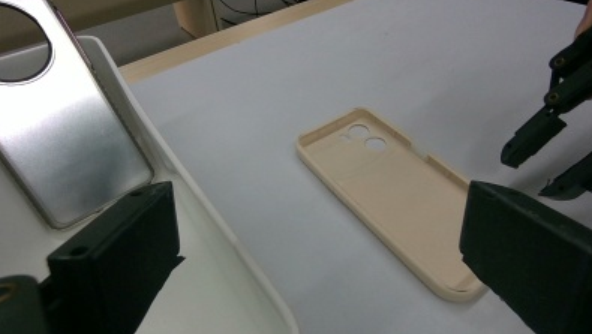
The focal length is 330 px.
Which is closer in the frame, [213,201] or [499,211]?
[499,211]

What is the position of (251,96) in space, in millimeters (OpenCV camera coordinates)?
(-47, -74, 342)

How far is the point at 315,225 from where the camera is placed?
228mm

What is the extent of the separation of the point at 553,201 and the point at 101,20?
1.690 metres

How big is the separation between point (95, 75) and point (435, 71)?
0.325 metres

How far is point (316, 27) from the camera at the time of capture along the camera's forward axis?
17.64 inches

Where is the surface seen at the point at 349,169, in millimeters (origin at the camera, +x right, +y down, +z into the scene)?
(43, 2, 261)

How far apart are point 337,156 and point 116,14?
156.1 cm

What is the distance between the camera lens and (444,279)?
0.644 feet

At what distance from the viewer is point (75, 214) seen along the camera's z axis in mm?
232

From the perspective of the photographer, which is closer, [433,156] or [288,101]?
[433,156]

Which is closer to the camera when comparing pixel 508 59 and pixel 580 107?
pixel 580 107

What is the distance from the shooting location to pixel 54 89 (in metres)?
0.227

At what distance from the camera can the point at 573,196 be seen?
19.5cm

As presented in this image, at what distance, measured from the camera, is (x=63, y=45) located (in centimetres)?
22.9

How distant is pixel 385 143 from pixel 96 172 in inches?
9.05

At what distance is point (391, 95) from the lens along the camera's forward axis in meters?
0.331
